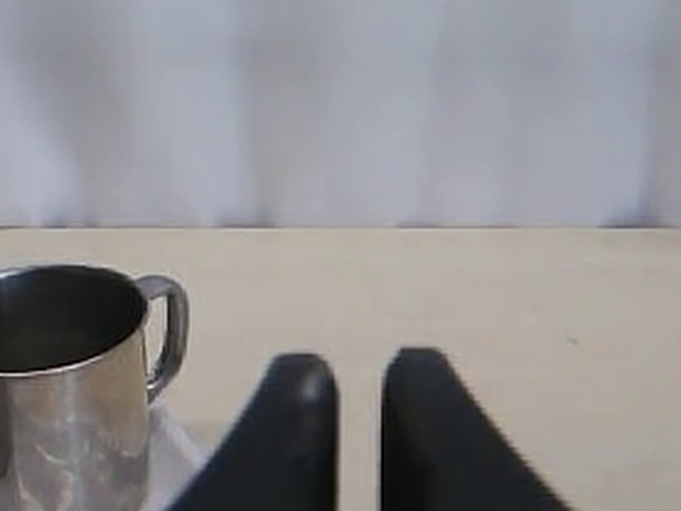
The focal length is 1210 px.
The depth of the surface at (672, 440) is 54.3 cm.
Straight-line distance, the surface at (335, 325) to the surface at (409, 298): 5.1 cm.
The camera is separated from the surface at (335, 325) by 62.6 cm.
The distance separating the surface at (539, 382) and the surface at (672, 440) is roughly 6.7 cm.
The camera sees the surface at (126, 259) at a depth of 68.4 cm.
In the comparison between the surface at (458, 170) and the surface at (94, 379), the closer to the camera is the surface at (94, 379).
From the viewpoint of this photo, the surface at (539, 382) is 58.1 cm away.
